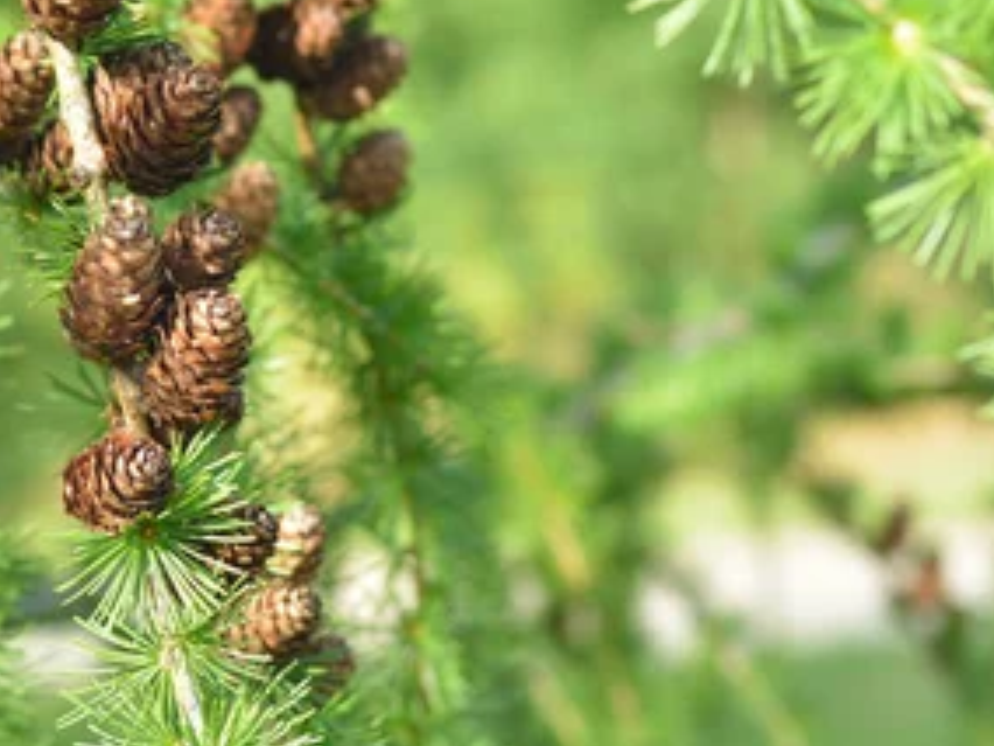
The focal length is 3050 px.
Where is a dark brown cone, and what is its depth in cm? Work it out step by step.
Location: (117, 285)
Edge pixels: (99, 362), (134, 197)
Span in pixels = sqrt((134 - 99)^2 + (362 - 197)^2) = 169 px
Actual span ≈ 2.7 cm
Depth = focal length * actual span / span in pixels = 3050 * 2.7 / 169 = 48.7 cm
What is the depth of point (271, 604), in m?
0.502
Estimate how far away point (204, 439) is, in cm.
49.9
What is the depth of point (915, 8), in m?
0.515
